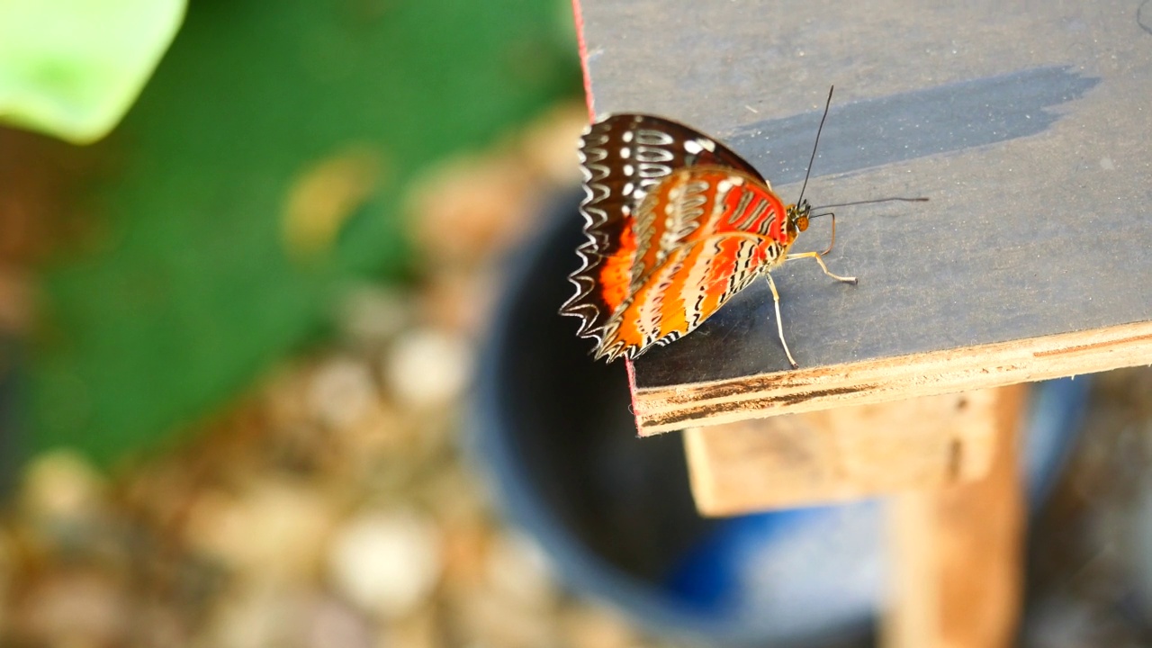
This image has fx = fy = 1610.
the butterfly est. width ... 0.08 metres
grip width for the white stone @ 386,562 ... 0.05 metres
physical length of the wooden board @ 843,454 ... 0.08 metres
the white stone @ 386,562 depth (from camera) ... 0.76 metres
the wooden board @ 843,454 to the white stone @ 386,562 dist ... 0.37 metres
